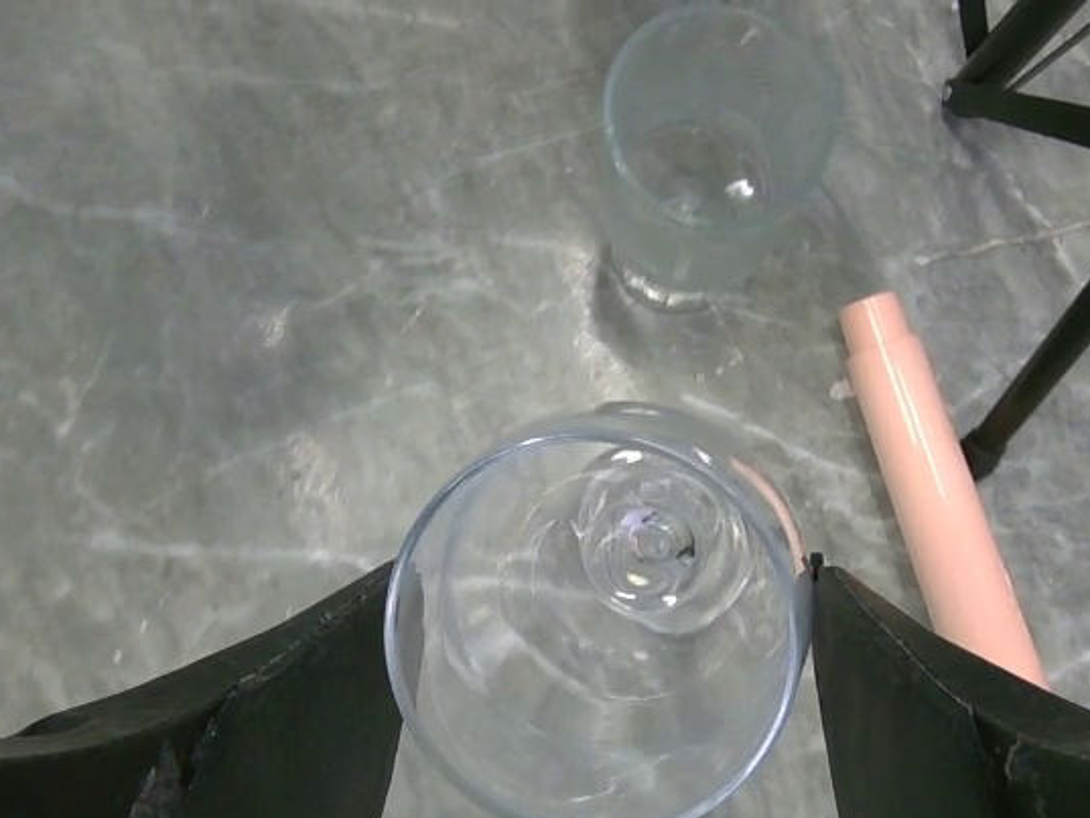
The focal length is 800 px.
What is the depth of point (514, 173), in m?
0.337
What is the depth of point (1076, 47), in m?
0.358
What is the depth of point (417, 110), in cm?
33.5
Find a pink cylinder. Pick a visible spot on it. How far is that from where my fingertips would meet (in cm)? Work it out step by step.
Where the fingertips would meet: pixel (613, 581), depth ≈ 14.9 cm
Pink cylinder: pixel (932, 508), depth ≈ 31.2 cm
Ahead = object depth - fingertip depth = 31.2 - 14.9 = 16.3 cm
Right of the fingertips ≈ 11.9 cm
Down from the fingertips ≈ -0.8 cm
Straight-line distance = sqrt(ahead^2 + right^2 + down^2) = sqrt(16.3^2 + 11.9^2 + (-0.8)^2) = 20.2 cm
